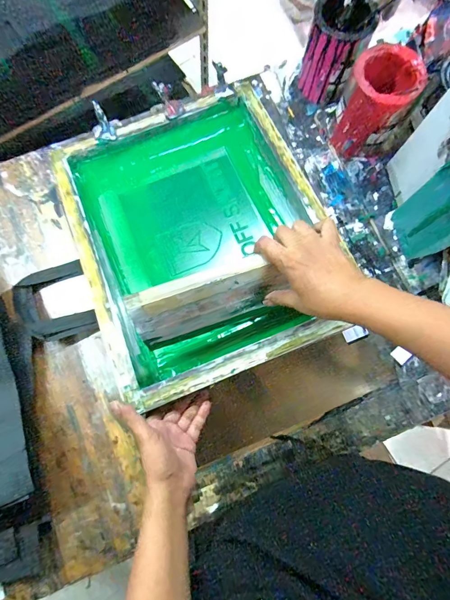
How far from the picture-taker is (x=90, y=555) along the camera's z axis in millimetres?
555

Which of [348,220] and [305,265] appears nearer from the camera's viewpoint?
[305,265]

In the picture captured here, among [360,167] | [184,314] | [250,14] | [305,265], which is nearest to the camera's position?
[305,265]

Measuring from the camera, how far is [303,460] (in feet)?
1.84

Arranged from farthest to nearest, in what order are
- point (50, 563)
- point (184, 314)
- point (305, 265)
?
point (50, 563), point (184, 314), point (305, 265)

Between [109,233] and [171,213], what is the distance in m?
0.12

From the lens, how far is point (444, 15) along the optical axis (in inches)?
21.05

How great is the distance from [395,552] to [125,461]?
41.4cm

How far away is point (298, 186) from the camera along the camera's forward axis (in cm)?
58.7

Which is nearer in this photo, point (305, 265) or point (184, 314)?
point (305, 265)

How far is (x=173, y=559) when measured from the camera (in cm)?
37.6

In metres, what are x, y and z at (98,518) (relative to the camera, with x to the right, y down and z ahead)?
(-0.208, 0.359, 0.562)

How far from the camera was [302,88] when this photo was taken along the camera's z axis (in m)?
0.70

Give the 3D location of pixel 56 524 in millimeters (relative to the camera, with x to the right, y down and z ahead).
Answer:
(-277, 369, 561)

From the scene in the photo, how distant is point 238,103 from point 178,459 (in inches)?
24.66

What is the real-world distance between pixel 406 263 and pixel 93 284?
0.54 metres

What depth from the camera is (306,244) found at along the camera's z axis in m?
0.41

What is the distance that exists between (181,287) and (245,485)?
1.211 ft

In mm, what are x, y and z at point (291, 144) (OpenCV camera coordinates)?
(134, -314, 689)

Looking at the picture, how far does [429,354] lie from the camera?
34.7cm

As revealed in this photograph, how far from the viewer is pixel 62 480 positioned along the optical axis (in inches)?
22.56

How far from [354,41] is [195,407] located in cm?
68.9

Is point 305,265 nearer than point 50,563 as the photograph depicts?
Yes
